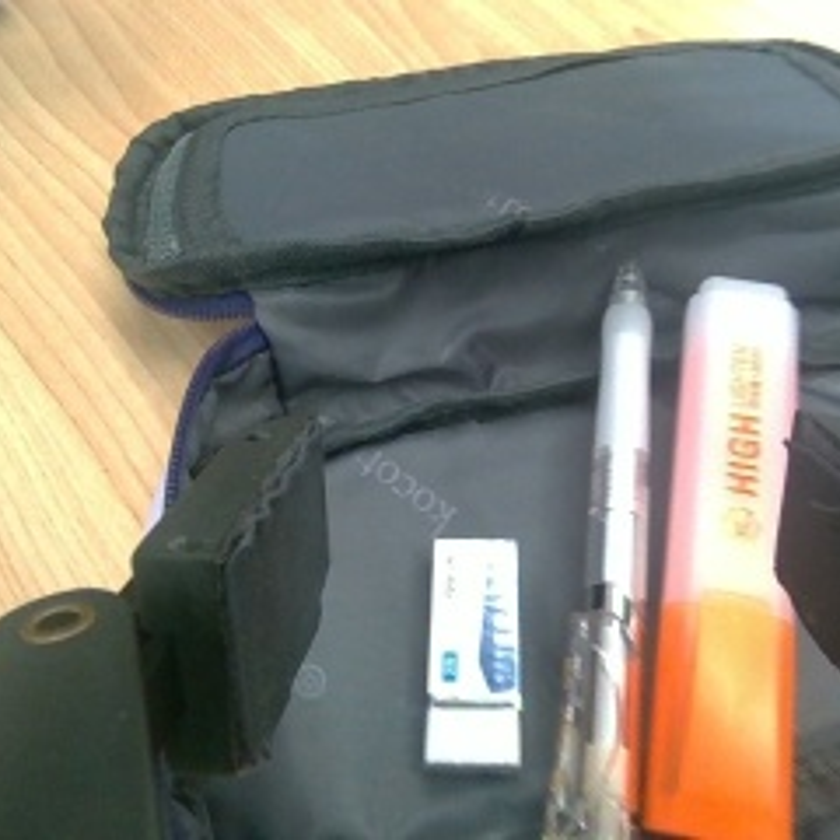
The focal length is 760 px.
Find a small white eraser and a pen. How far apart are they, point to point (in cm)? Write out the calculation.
Small white eraser: at (470, 733), depth ≈ 13.9 cm
Pen: at (589, 796), depth ≈ 13.0 cm
Offset in the image plane ≈ 2.2 cm
Depth offset = 13.9 − 13.0 = 0.9 cm
Straight-line distance = √(offset in the image plane² + depth offset²) = √(2.2² + 0.9²) = 2.4 cm
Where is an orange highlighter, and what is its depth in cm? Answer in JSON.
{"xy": [719, 747], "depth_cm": 12.7}
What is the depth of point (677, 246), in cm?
18.8
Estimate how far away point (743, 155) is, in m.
0.184
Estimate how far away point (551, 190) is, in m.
0.182
